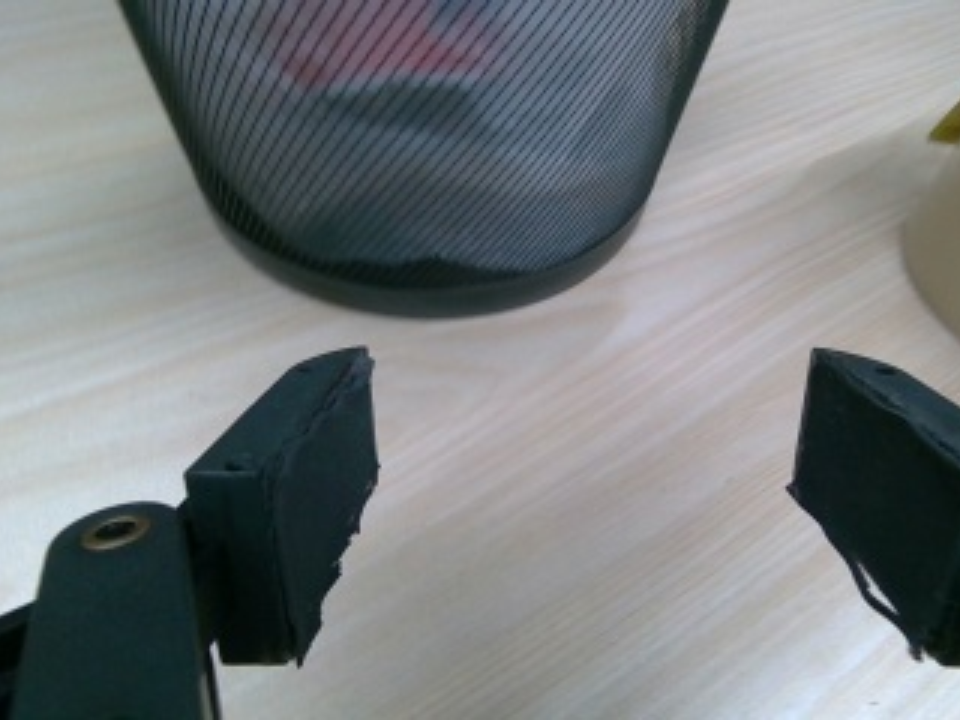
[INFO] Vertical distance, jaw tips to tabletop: 8.4 centimetres.
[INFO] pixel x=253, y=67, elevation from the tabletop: 8.0 centimetres.
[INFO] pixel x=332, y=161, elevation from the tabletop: 5.5 centimetres.
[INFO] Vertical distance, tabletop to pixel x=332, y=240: 2.6 centimetres.
